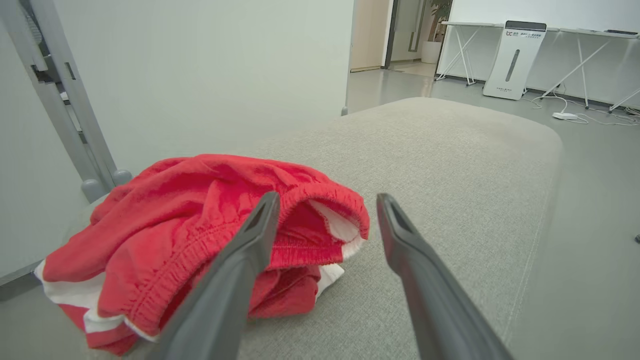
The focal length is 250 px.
**Question:** Give your best guess for how wide the white appliance seen at (x=523, y=34) is. (Unit: centimeters) Leave out the unit.
**Answer:** 32.1

**Question:** From this vantage point, how far off is the white appliance seen at (x=523, y=34) in centimeters? Leave out the unit.
**Answer:** 212.2

**Question:** If I'm looking through this camera, how far away is the clothing seen at (x=118, y=278) in centimeters? Leave out the unit.
**Answer:** 14.0

